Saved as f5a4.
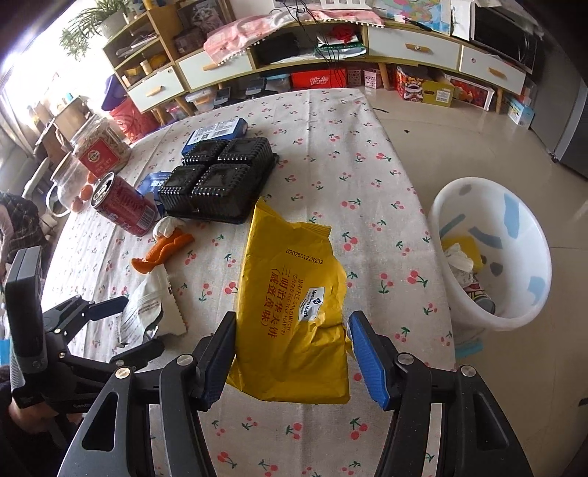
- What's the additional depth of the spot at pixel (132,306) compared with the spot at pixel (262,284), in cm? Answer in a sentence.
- The depth of the spot at pixel (132,306) exceeds that of the spot at pixel (262,284) by 6 centimetres.
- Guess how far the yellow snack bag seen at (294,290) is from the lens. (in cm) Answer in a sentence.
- The yellow snack bag seen at (294,290) sits 12 centimetres from the camera.
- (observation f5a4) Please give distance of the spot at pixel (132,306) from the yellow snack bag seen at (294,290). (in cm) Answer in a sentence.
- The estimated distance from the yellow snack bag seen at (294,290) to the spot at pixel (132,306) is 17 centimetres.
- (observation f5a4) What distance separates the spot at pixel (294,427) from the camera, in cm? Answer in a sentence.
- The spot at pixel (294,427) sits 13 centimetres from the camera.
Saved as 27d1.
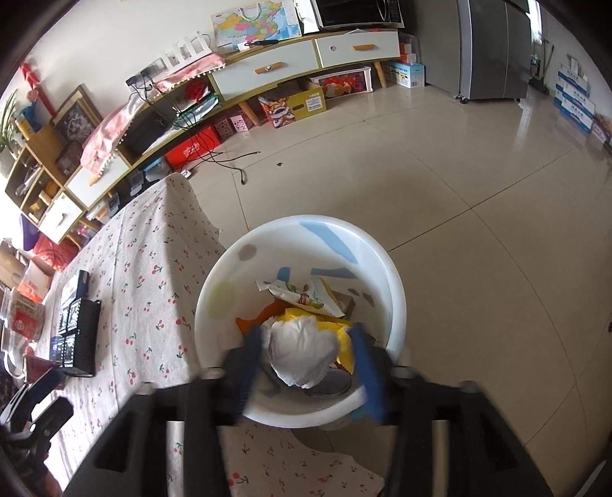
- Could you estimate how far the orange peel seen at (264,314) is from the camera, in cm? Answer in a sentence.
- The camera sees the orange peel seen at (264,314) at a depth of 29 centimetres.
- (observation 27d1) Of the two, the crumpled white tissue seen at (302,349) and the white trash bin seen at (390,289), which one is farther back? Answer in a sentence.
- Ranking the crumpled white tissue seen at (302,349) and the white trash bin seen at (390,289) by depth, the farther comes out as the white trash bin.
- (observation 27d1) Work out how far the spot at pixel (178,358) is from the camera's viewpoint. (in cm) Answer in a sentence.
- The spot at pixel (178,358) is at a depth of 18 centimetres.
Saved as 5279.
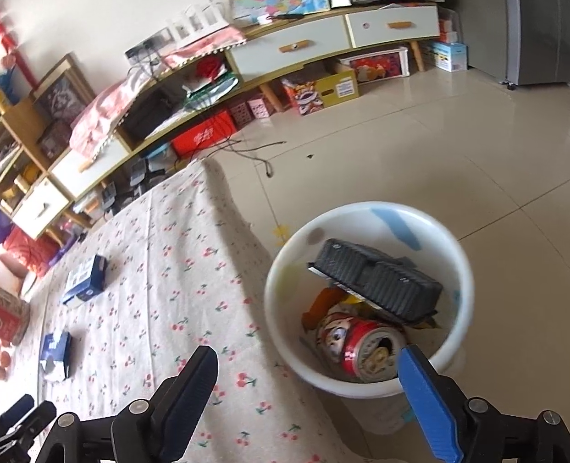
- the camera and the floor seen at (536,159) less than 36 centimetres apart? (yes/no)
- no
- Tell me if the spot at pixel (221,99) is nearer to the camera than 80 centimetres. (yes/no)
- no
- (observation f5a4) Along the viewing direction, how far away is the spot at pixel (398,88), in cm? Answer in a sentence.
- The depth of the spot at pixel (398,88) is 81 centimetres.
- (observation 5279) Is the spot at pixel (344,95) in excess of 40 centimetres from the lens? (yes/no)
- yes
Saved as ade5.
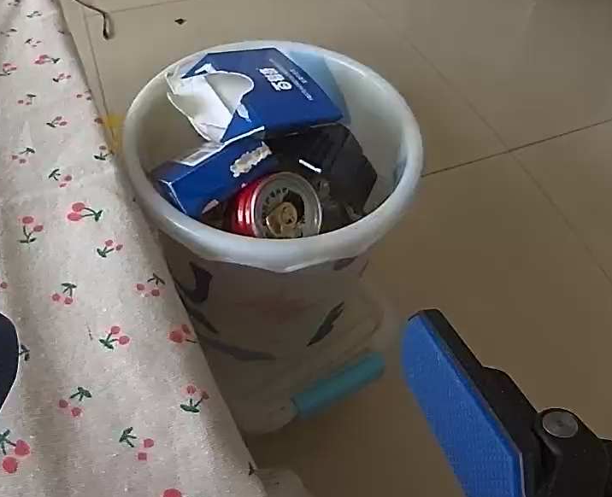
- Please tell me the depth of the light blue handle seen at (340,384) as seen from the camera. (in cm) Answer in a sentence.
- From the viewpoint of this photo, the light blue handle seen at (340,384) is 42 centimetres away.
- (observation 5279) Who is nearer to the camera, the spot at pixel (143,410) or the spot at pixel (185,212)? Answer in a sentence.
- Between the spot at pixel (143,410) and the spot at pixel (185,212), the lens is nearest to the spot at pixel (143,410).
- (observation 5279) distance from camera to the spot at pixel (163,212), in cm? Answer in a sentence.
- The camera sees the spot at pixel (163,212) at a depth of 38 centimetres.
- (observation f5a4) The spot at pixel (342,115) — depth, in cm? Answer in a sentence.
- The spot at pixel (342,115) appears at a camera distance of 28 centimetres.
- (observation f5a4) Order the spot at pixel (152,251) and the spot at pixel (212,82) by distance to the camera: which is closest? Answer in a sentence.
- Measured from the camera, the closer of the spot at pixel (152,251) and the spot at pixel (212,82) is the spot at pixel (152,251).
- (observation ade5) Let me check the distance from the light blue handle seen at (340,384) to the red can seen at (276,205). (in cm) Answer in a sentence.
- The light blue handle seen at (340,384) and the red can seen at (276,205) are 20 centimetres apart.
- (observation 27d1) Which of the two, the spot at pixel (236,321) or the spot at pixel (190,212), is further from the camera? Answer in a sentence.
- Of the spot at pixel (236,321) and the spot at pixel (190,212), the one sitting further away is the spot at pixel (190,212).
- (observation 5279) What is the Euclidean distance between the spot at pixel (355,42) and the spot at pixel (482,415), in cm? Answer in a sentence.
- From the spot at pixel (355,42) to the spot at pixel (482,415) it is 129 centimetres.
